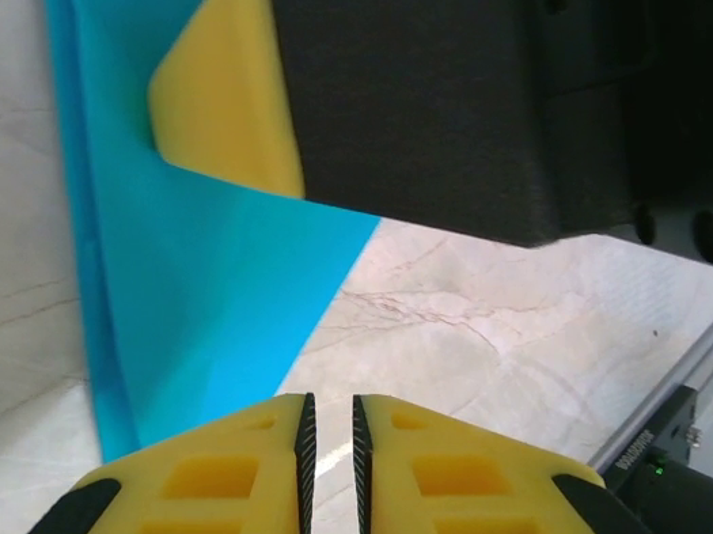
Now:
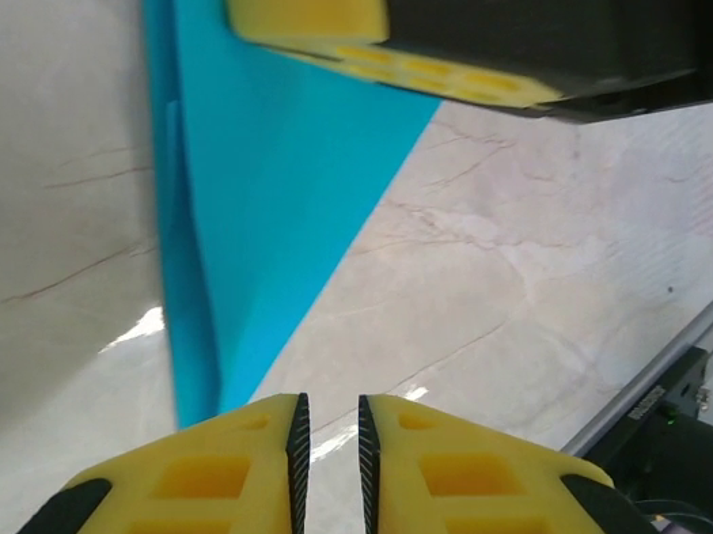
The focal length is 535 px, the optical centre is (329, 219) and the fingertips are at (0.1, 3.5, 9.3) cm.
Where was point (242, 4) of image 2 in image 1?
[167, 132]
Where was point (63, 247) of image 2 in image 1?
out of view
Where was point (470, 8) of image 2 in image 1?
[390, 168]
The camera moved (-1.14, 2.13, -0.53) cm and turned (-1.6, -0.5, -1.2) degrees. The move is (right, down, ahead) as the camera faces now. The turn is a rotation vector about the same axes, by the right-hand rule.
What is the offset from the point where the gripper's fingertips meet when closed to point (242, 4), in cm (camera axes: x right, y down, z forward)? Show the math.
Same point in image 1: (167, 132)
Lens distortion: small
With the camera's turn undone = (167, 132) rotated by (1.6, 0.5, 1.2) degrees = (173, 113)
Shift in y = 113 - 4 = 109 px
Pixels from centre = 113 - 219 = -106 px
Depth = (focal length * move down - pixels from centre * move ahead) / shift = (535 * 2.13 - (-106) * (-0.53)) / 109 = (1139.55 - 56.18) / 109 = 1083.37 / 109 = 9.9 cm
Right of the camera = (x - centre x) * depth / focal length = (242 - 329) * 9.9 / 535 = -1.6 cm
Down from the camera = (y - centre y) * depth / focal length = (4 - 219) * 9.9 / 535 = -4.0 cm
Offset = (right, down, depth) - fingertips = (-1.6, -4.0, 9.9) - (0.1, 3.5, 9.3) = (-1.7, -7.5, 0.6) cm
Would closing now pinch that exact spot? no
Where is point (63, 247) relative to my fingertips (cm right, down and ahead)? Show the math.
Same point in image 1: out of view, so can't triangulate
Depth ≈ 9.8 cm
Right of the camera = (x - centre x) * depth / focal length = (63 - 329) * 9.8 / 535 = -4.9 cm
Down from the camera = (y - centre y) * depth / focal length = (247 - 219) * 9.8 / 535 = 0.5 cm
Offset = (right, down, depth) - fingertips = (-4.9, 0.5, 9.8) - (0.1, 3.5, 9.3) = (-5.0, -3.0, 0.5) cm
Would closing now pinch that exact spot? no
